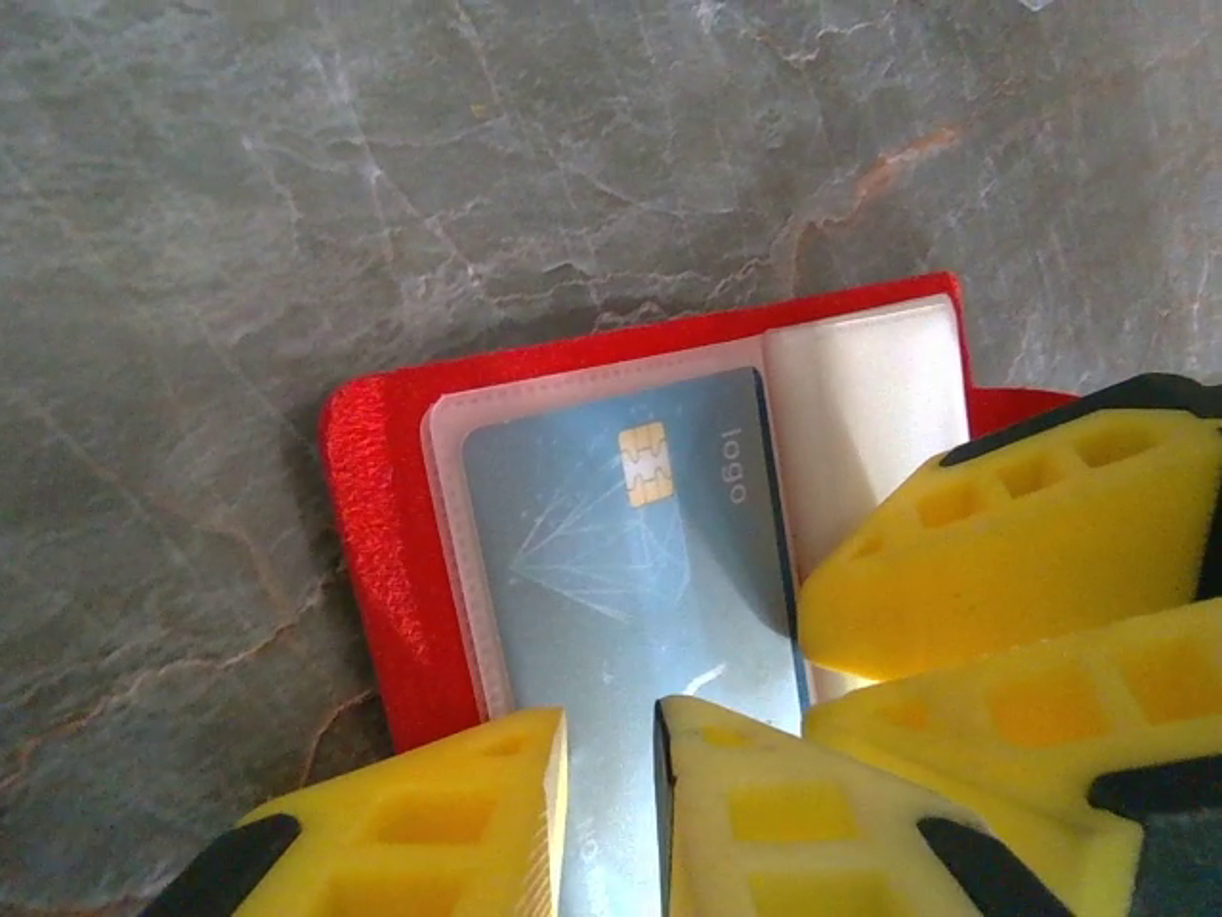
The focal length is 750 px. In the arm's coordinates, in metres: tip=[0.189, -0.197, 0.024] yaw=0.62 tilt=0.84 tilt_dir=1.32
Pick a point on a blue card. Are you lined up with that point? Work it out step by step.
Blue card: at (611, 554)
Going straight down, the gripper lands at: (579, 726)
Gap right in the image ≈ 0.005 m
Gap up in the image ≈ 0.022 m
Image right, in the arm's axes = (cos(yaw), sin(yaw)) = (cos(0.62), sin(0.62)) = (0.814, 0.581)
Image up, in the arm's axes = (-sin(yaw), cos(yaw)) = (-0.581, 0.814)
Move = gap right · image right + gap up · image up = 0.005 · (0.814, 0.581) + 0.022 · (-0.581, 0.814) = (-0.009, 0.021) m
New position = tip + move = (0.189, -0.197) + (-0.009, 0.021) = (0.180, -0.176) m
Length of the move = √((-0.009)² + 0.021²) = 0.023 m
Lined up (within 0.02 m)? 0.023 ≥ 0.02, so no
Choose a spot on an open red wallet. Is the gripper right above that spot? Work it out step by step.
Open red wallet: at (373, 554)
Going straight down, the gripper lands at: (579, 726)
Gap right in the image ≈ -0.028 m
Gap up in the image ≈ 0.024 m
Image right, in the arm's axes = (cos(yaw), sin(yaw)) = (cos(0.62), sin(0.62)) = (0.814, 0.581)
Image up, in the arm's axes = (-sin(yaw), cos(yaw)) = (-0.581, 0.814)
Move = gap right · image right + gap up · image up = -0.028 · (0.814, 0.581) + 0.024 · (-0.581, 0.814) = (-0.037, 0.003) m
New position = tip + move = (0.189, -0.197) + (-0.037, 0.003) = (0.152, -0.194) m
Length of the move = √((-0.037)² + 0.003²) = 0.037 m
Lined up (within 0.02 m)? 0.037 ≥ 0.02, so no
